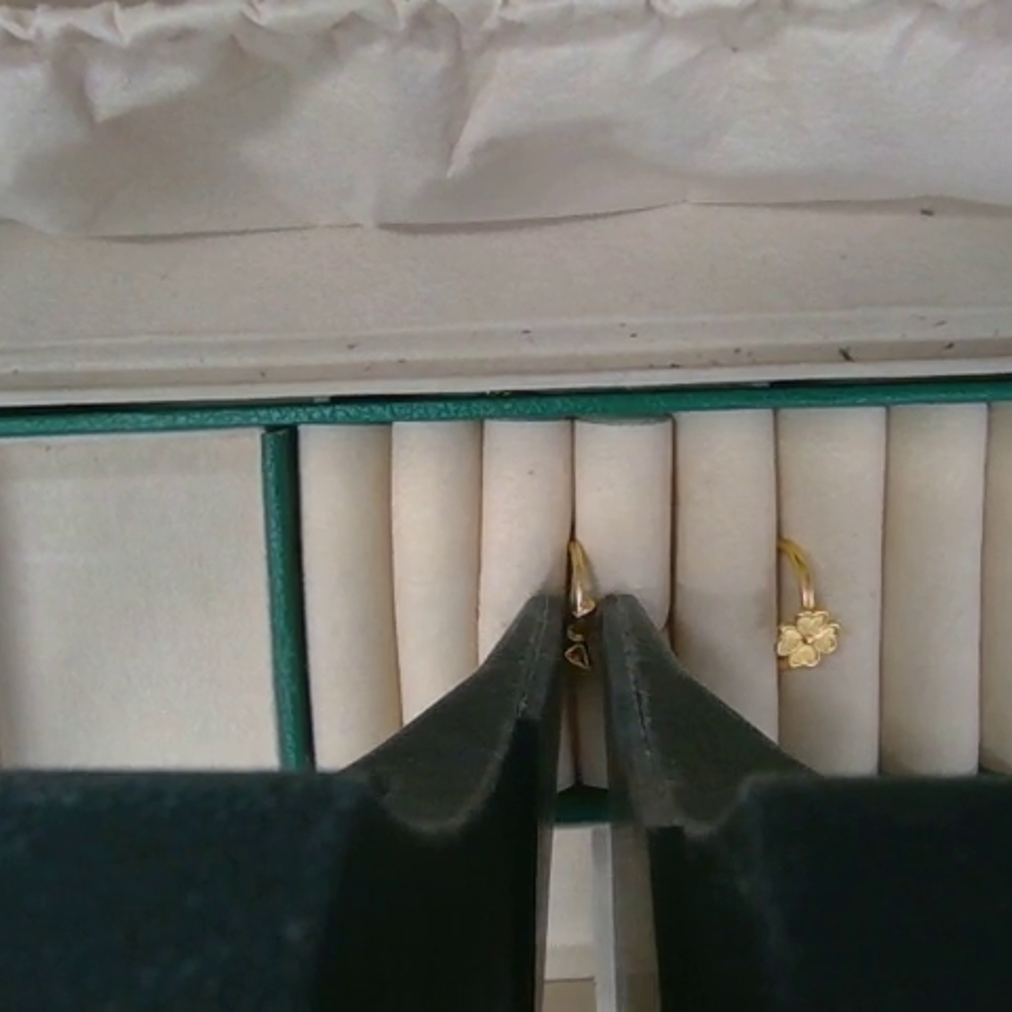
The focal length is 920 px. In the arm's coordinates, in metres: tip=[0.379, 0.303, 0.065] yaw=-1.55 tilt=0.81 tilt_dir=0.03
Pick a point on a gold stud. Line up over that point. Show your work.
Gold stud: pixel (810, 633)
Going straight down, the gripper lands at: (578, 614)
Offset right in the image ≈ 0.036 m
Offset up in the image ≈ -0.002 m
Image right, in the arm's axes = (cos(yaw), sin(yaw)) = (cos(-1.55), sin(-1.55)) = (0.021, -1.000)
Image up, in the arm's axes = (-sin(yaw), cos(yaw)) = (1.000, 0.021)
Move = offset right × image right + offset up × image up = 0.036 × (0.021, -1.000) + (-0.002) × (1.000, 0.021) = (-0.001, -0.036) m
New position = tip + move = (0.379, 0.303) + (-0.001, -0.036) = (0.378, 0.267) m
Distance to move = √((-0.001)² + (-0.036)²) = 0.036 m
Lined up before moving (within 0.02 m)? 0.036 ≥ 0.02, so no
